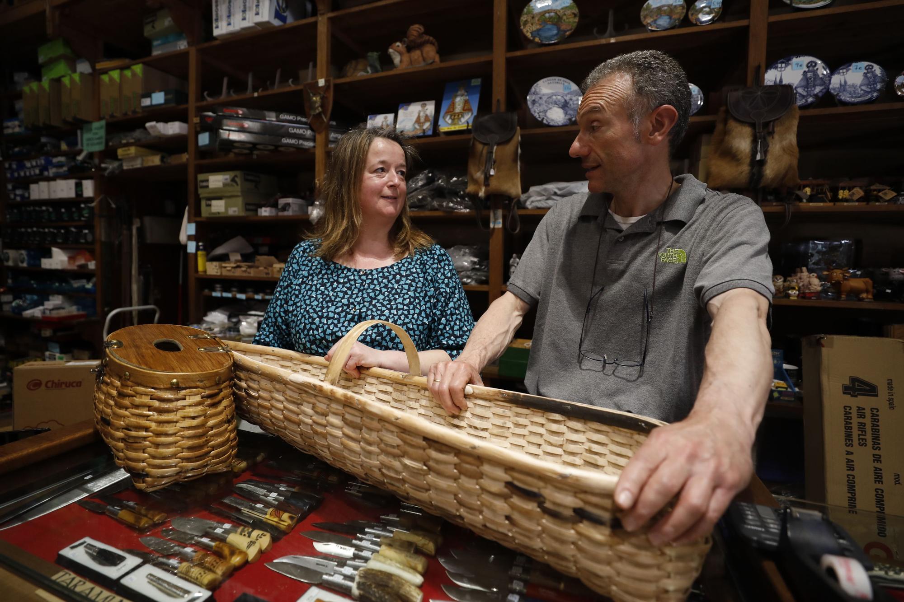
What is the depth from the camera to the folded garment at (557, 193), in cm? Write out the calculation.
Edge pixels: (520, 201), (587, 188)
True size across the line of sight ≈ 35.1 cm
Apparent size = √((587 − 520)² + (201 − 188)²) = 68 px
Focal length ≈ 430 px
Distance from the camera = focal length × true size ÷ apparent size = 430 × 35.1 ÷ 68 = 222.0 cm
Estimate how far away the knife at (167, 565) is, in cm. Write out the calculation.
Edge pixels: (129, 549), (219, 586)
True size across the line of sight ≈ 12.7 cm
Apparent size = √((219 − 129)² + (586 − 549)²) = 97 px
Distance from the camera = focal length × true size ÷ apparent size = 430 × 12.7 ÷ 97 = 56.3 cm
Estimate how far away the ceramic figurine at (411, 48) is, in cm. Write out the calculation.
Edge pixels: (388, 48), (437, 48)
True size across the line of sight ≈ 27.3 cm
Apparent size = 437 − 388 = 49 px
Distance from the camera = focal length × true size ÷ apparent size = 430 × 27.3 ÷ 49 = 239.6 cm
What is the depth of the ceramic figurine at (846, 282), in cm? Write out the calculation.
Edge pixels: (826, 281), (873, 283)
True size across the line of sight ≈ 19.7 cm
Apparent size = √((873 − 826)² + (283 − 281)²) = 47 px
Distance from the camera = focal length × true size ÷ apparent size = 430 × 19.7 ÷ 47 = 180.2 cm
